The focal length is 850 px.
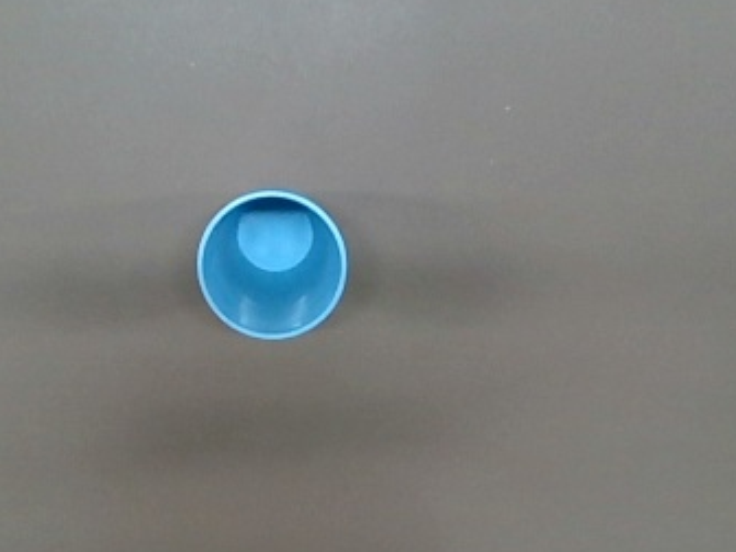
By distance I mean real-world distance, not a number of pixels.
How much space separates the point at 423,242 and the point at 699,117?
0.622ft

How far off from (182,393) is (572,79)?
0.323 meters

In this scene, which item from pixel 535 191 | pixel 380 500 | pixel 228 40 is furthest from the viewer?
pixel 380 500

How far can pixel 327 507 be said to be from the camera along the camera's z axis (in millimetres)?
598

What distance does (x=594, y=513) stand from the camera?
0.619 metres

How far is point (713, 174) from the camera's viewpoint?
565 millimetres

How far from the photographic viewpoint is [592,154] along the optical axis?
554 millimetres

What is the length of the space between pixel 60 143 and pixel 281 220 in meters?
0.144

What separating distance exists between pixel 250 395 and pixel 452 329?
0.471 ft

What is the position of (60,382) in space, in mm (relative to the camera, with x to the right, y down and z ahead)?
(-208, 72, 557)

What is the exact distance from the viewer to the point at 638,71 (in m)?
0.545

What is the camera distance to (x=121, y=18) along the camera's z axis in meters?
0.507

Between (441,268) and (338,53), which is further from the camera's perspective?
(441,268)

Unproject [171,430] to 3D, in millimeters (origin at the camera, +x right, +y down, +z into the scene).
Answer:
(-135, 107, 573)

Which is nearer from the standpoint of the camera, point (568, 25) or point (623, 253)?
point (568, 25)

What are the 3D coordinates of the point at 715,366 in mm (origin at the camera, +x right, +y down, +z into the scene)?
(240, 64, 599)

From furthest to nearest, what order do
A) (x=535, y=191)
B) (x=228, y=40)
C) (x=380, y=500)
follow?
(x=380, y=500), (x=535, y=191), (x=228, y=40)

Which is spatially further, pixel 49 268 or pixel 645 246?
pixel 645 246

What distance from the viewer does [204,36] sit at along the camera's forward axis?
0.515 meters

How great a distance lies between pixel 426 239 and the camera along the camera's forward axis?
1.831ft

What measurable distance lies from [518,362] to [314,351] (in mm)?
139

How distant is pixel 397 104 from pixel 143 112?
156 mm

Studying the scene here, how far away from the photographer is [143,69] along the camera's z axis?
0.515 meters
